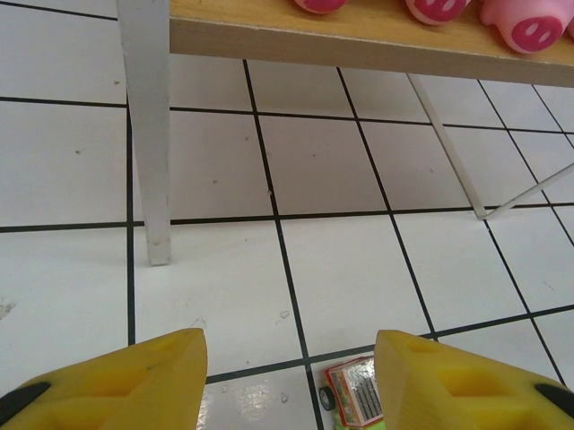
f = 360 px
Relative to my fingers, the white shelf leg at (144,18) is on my left.
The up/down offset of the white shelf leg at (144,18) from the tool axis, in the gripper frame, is 78 millimeters up.
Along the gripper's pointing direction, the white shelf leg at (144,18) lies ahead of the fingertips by 28 millimeters.
